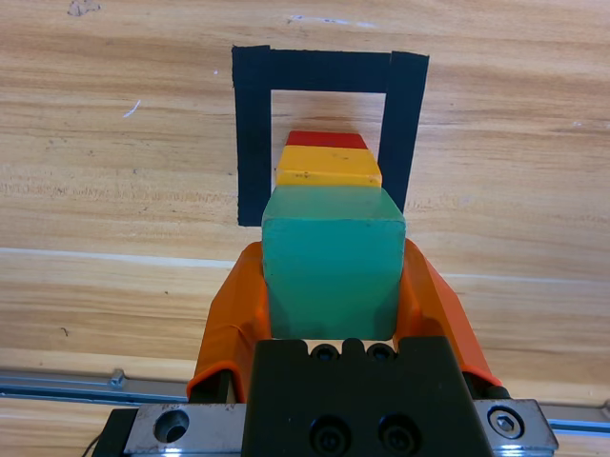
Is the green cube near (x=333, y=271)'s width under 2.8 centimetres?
nope
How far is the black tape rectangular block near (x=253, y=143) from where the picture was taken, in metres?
0.217
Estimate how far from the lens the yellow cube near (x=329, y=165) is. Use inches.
5.8
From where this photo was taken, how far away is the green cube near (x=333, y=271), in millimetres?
114
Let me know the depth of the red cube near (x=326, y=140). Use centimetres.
18.9
